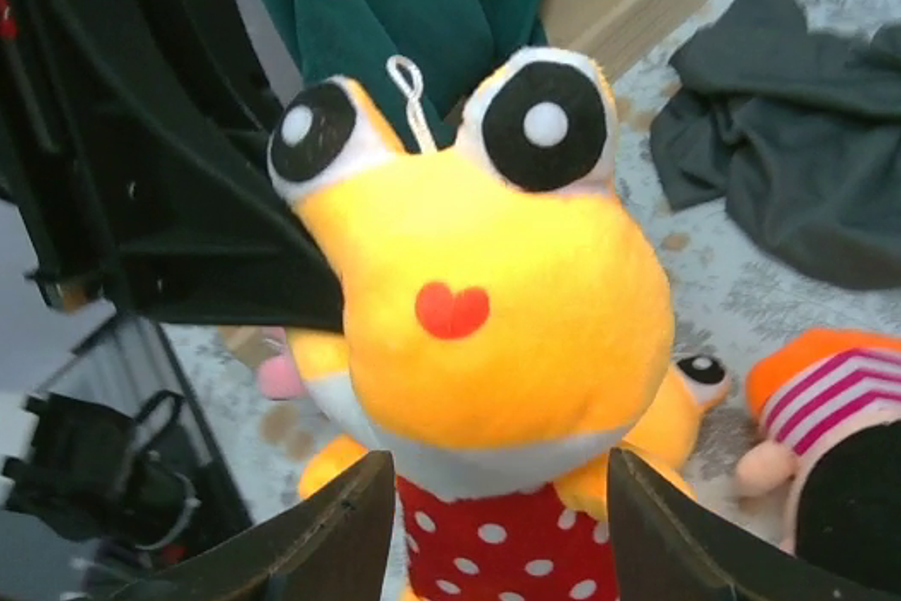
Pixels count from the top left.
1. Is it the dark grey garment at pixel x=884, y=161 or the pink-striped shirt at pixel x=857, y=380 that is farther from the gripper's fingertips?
The dark grey garment
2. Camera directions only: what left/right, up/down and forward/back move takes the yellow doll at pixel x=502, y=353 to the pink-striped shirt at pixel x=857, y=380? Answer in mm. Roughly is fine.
173 millimeters to the right / 7 millimeters down / 178 millimeters forward
